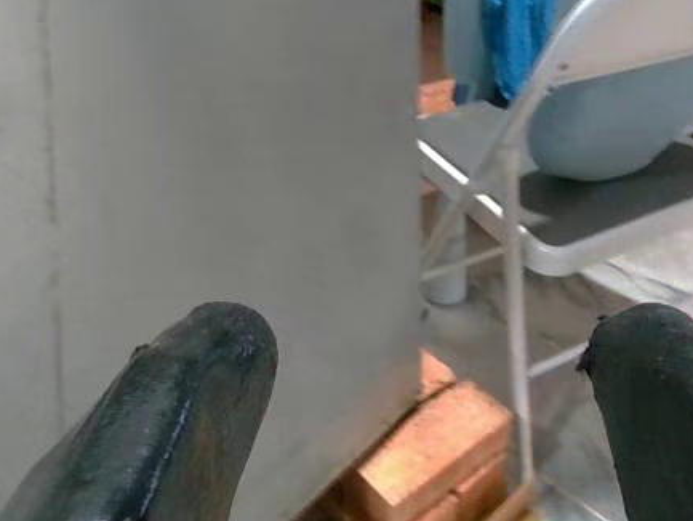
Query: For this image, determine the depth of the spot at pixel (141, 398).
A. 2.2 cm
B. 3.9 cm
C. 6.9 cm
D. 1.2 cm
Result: C
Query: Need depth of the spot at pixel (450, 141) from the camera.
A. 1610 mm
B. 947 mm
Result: B
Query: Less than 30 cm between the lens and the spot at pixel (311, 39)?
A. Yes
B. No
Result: B
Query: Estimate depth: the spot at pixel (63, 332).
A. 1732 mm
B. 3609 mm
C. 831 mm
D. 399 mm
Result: D
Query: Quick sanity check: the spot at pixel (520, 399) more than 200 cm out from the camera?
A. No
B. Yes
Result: A
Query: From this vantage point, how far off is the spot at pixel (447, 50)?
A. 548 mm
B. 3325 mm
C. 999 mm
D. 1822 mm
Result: C
